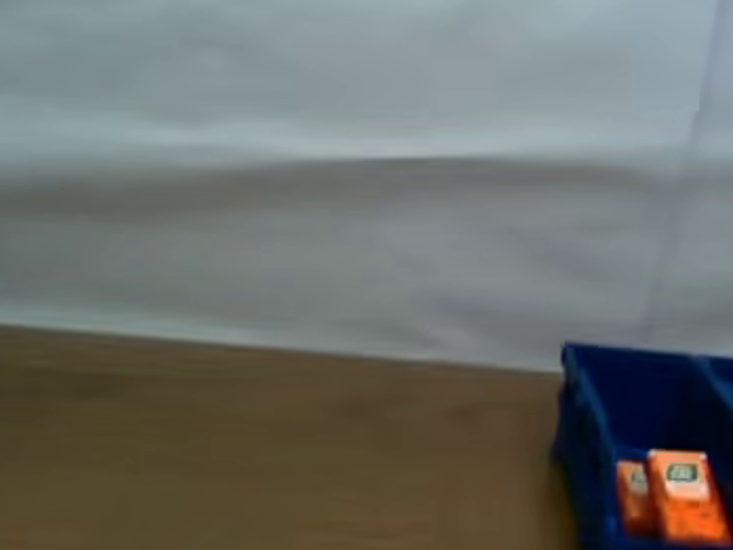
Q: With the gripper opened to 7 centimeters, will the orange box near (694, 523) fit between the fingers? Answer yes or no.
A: yes
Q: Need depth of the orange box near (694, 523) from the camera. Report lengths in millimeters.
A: 385
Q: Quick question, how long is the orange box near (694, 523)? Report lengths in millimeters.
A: 57
